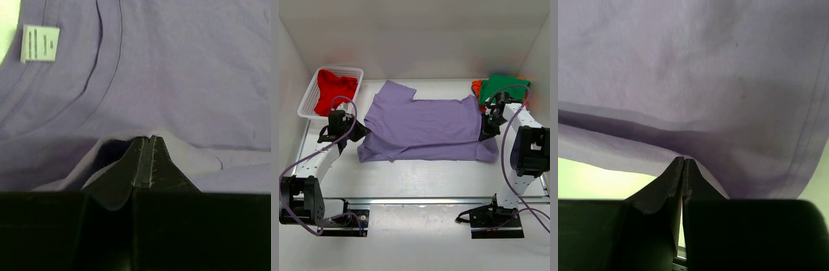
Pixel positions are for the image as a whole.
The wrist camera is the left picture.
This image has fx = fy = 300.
**Question:** how far away is the white label seen at column 39, row 44 from the camera in this shot
[A] 8.5 inches
[B] 14.8 inches
[C] 2.8 inches
[D] 4.9 inches
**Answer:** [A] 8.5 inches

**Question:** open gripper how much for the white label seen at column 39, row 44?
[A] 1.9 inches
[B] 3.9 inches
[C] 1.0 inches
**Answer:** [C] 1.0 inches

